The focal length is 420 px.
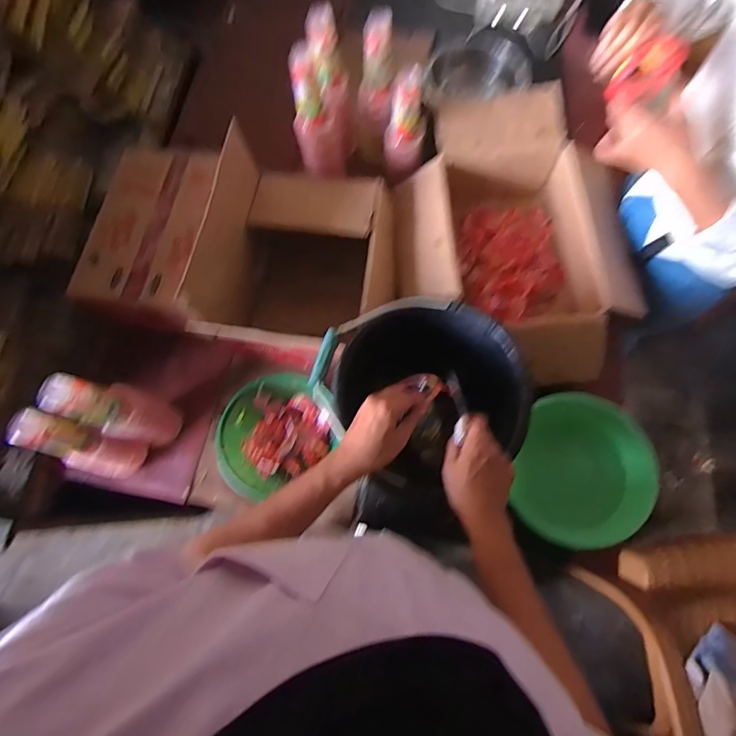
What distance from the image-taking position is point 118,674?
210 mm

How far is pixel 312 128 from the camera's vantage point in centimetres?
78.0

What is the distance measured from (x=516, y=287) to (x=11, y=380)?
93.6cm

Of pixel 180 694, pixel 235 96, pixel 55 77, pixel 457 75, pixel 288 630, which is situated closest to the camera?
pixel 180 694

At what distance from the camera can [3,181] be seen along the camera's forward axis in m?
0.687

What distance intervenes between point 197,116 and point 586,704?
126.4cm

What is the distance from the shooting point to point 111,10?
0.920 m

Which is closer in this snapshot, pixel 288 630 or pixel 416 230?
pixel 288 630

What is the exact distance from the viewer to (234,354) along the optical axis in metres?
0.835

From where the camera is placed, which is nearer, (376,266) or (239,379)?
(376,266)

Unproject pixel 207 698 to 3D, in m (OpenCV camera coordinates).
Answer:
(-0.080, 0.165, 0.208)

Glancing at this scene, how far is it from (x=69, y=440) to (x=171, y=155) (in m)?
0.561

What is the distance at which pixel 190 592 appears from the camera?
0.273 metres

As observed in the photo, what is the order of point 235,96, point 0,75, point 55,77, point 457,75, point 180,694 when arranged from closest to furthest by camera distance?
1. point 180,694
2. point 0,75
3. point 55,77
4. point 457,75
5. point 235,96

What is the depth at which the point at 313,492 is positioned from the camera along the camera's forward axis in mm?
469

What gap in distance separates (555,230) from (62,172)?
0.982 metres

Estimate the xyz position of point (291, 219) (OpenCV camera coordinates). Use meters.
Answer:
(-0.144, -0.280, 0.784)

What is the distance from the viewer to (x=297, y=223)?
78.6 centimetres

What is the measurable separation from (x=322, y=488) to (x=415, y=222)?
1.824ft

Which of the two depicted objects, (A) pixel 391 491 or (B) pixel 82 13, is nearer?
(A) pixel 391 491

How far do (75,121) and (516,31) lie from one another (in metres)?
1.013

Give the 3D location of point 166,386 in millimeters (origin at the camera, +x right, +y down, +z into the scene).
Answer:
(-388, 35, 803)

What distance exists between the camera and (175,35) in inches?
40.30
